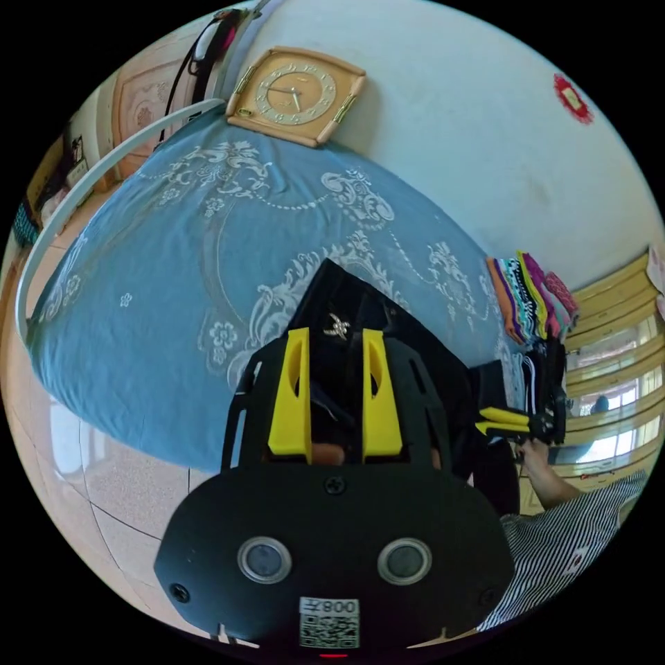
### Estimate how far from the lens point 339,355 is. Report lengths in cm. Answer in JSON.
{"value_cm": 29.7}

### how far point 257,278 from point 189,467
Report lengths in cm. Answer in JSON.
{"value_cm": 29.7}

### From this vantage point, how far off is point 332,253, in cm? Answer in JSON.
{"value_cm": 36.8}

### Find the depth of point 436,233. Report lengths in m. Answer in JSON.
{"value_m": 0.612}

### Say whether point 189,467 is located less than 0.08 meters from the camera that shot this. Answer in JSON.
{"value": false}

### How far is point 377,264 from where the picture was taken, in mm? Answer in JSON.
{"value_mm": 416}

